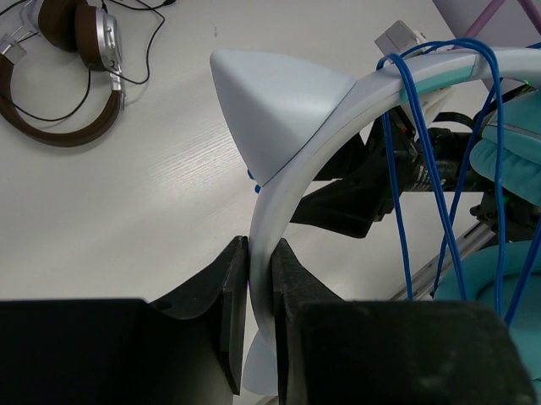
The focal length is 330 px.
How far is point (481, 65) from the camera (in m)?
0.099
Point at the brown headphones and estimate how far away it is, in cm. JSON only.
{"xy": [73, 25], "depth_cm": 42.1}
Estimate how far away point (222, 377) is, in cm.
7.8
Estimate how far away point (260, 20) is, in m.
0.551
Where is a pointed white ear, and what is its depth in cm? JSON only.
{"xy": [276, 99], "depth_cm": 10.4}
